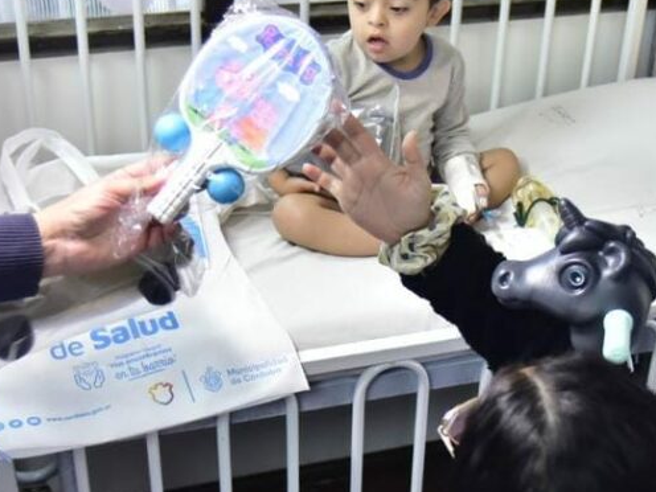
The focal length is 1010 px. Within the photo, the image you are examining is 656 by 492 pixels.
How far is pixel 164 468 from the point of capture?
2.09 m

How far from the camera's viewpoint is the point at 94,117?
1.88 m

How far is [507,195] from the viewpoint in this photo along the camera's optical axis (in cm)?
182

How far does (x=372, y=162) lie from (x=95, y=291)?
358 millimetres

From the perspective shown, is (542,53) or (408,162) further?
(542,53)

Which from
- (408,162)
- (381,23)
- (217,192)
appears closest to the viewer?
(217,192)

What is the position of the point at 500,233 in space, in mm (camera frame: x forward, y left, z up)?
(1700, -282, 22)

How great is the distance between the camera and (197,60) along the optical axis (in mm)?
1139

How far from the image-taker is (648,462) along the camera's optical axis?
0.73 meters

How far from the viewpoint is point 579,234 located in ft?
3.58

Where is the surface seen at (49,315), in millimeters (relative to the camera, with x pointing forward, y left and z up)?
(1194, 334, -83)

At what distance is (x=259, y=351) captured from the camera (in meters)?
1.36

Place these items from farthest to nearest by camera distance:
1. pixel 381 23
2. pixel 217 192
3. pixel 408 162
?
pixel 381 23
pixel 408 162
pixel 217 192

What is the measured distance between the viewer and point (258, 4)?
137 cm

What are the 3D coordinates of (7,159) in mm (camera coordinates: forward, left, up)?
(1537, 499, 135)

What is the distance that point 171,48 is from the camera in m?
1.89

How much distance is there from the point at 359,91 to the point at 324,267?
0.38 metres

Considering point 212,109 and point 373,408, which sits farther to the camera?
point 373,408

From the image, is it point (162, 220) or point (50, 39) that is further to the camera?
point (50, 39)

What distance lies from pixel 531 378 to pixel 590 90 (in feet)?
4.65

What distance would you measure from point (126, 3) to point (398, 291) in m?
0.76

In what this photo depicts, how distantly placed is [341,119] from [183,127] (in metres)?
0.19

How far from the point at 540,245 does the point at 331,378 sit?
1.49 feet
